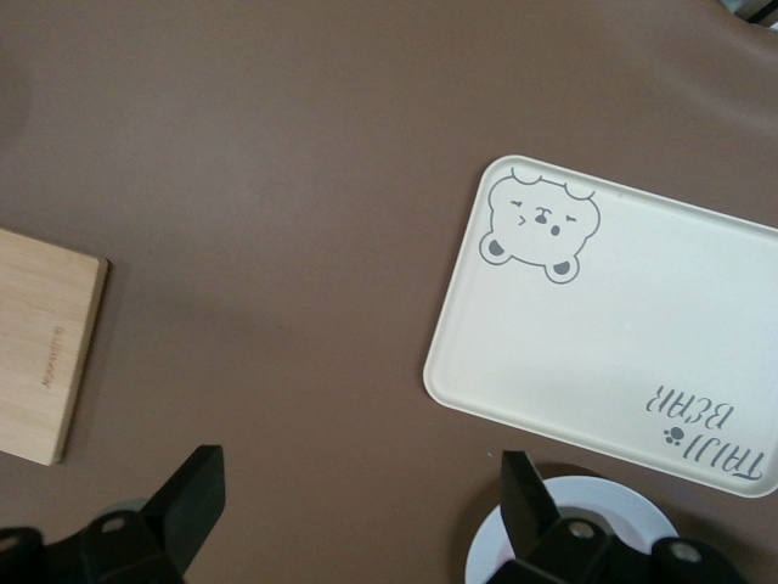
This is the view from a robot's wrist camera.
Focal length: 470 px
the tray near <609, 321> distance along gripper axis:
0.321 m
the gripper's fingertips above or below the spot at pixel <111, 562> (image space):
above
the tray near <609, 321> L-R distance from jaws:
0.233 m right
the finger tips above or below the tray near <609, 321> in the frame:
below
